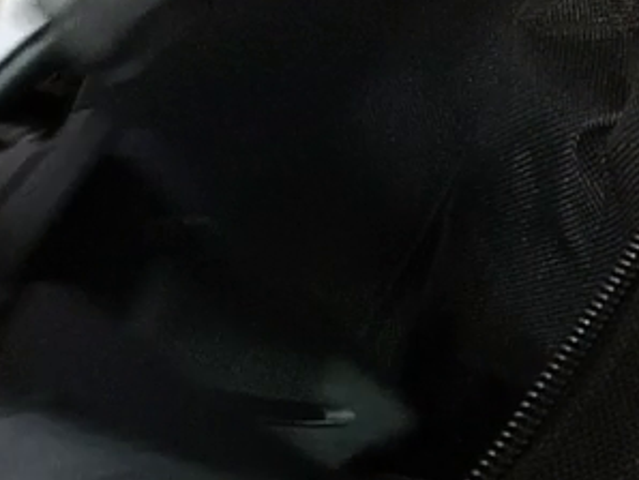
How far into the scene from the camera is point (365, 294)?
0.17 m

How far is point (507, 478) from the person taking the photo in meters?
0.12

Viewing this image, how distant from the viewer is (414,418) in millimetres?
149

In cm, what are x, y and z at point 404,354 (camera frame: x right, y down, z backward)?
(1.8, 2.5, -15.9)

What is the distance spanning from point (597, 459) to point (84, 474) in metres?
0.09

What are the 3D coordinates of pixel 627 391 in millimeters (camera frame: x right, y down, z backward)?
(58, 27, -128)

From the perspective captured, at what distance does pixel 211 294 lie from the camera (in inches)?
5.13

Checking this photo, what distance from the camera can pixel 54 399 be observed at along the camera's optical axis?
0.239 ft

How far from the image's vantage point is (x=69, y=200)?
0.342 feet

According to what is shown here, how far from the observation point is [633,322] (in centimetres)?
13.4

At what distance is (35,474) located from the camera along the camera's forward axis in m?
0.07

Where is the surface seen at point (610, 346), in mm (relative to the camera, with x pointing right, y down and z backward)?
(55, 20, -133)

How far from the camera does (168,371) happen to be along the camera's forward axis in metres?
0.09
